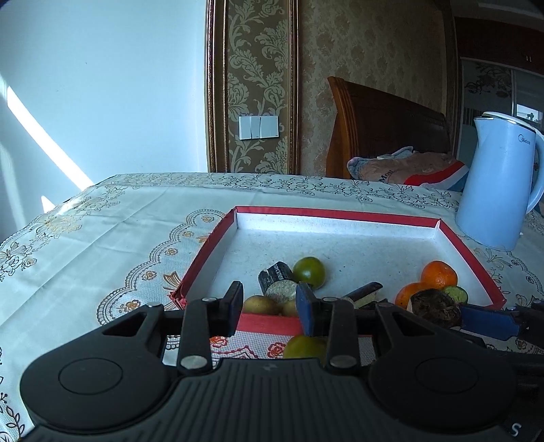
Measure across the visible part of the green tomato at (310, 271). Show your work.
Actual span ~ 3.4 cm
Edges: (295, 263), (325, 279)
Apparent span = sqrt((325 - 295)**2 + (279 - 263)**2) = 34 px
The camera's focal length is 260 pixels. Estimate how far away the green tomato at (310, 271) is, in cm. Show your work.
Depth = focal length * actual span / apparent span = 260 * 3.4 / 34 = 26.0 cm
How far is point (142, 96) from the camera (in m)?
0.70
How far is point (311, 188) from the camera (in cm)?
54.2
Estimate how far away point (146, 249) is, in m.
0.32
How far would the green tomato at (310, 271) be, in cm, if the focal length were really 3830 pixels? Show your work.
Depth = focal length * actual span / apparent span = 3830 * 3.4 / 34 = 383.0 cm
